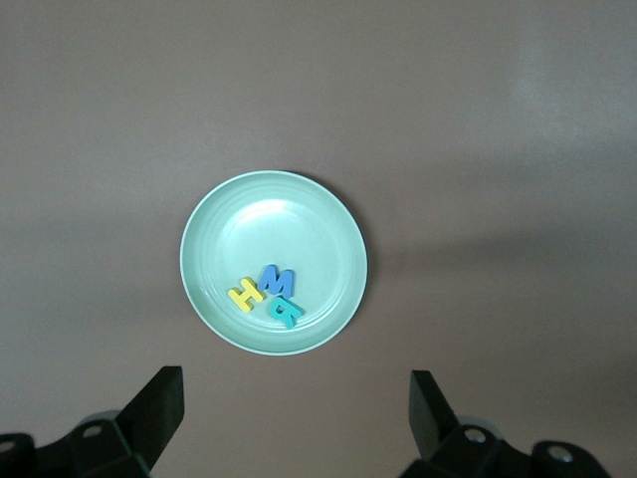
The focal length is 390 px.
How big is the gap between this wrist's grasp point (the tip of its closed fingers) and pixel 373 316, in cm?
27.7

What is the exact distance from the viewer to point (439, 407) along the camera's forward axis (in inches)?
4.77

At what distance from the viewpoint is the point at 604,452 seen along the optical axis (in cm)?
43.7

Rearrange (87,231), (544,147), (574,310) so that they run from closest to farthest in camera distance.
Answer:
(544,147) < (574,310) < (87,231)

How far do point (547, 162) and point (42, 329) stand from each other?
0.611 metres

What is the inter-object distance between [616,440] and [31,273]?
710 millimetres

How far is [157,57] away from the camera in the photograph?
403 mm

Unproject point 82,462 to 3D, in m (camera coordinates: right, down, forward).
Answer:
(-0.061, 0.056, 0.097)

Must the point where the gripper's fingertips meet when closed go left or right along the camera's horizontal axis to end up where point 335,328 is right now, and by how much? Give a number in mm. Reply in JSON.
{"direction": "right", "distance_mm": 26}

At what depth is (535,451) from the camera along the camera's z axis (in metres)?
0.098

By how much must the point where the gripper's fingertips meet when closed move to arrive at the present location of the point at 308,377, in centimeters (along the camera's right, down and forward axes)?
(-0.6, 9.6, 28.9)

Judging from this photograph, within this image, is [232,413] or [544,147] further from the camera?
[232,413]

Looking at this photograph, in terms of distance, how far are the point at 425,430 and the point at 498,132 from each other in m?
0.342

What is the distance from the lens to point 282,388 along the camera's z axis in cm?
45.9

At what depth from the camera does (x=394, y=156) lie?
39.9 centimetres

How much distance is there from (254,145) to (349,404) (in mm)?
316

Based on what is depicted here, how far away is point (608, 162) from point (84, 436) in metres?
0.467

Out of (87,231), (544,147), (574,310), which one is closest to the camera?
(544,147)

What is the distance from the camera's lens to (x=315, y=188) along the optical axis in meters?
0.390

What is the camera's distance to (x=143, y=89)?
16.14 inches

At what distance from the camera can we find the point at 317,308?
17.02 inches

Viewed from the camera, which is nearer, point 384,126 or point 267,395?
point 384,126

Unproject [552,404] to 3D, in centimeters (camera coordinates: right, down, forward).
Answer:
(26.1, 18.3, 43.2)

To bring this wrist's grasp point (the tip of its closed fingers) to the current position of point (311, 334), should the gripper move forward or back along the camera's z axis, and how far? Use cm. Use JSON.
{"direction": "forward", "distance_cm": 26.5}

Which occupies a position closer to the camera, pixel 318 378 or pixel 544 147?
pixel 544 147

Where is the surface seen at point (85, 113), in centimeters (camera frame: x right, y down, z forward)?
(-26.0, -14.3, 42.1)

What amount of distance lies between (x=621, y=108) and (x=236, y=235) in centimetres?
40.8
